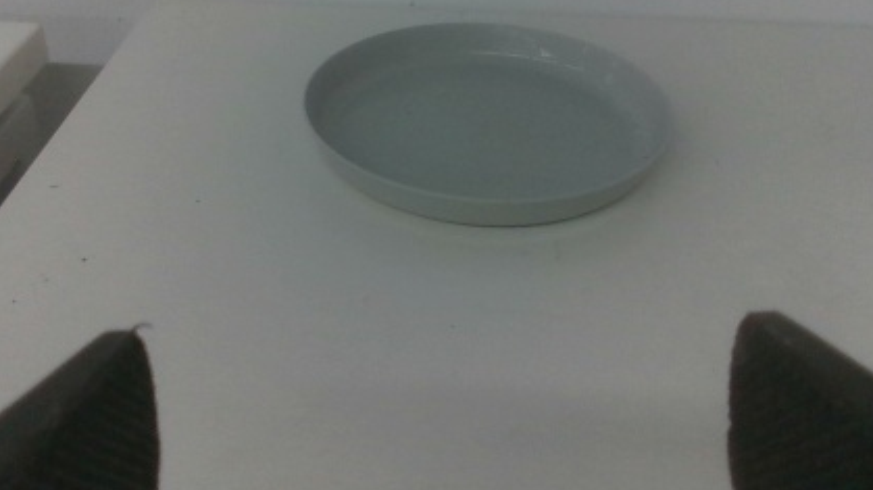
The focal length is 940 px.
What's the distance from my viewpoint to the grey bowl near 488,124? 48.4 cm.
Camera view: the grey bowl near 488,124 left or right of the gripper? Right.
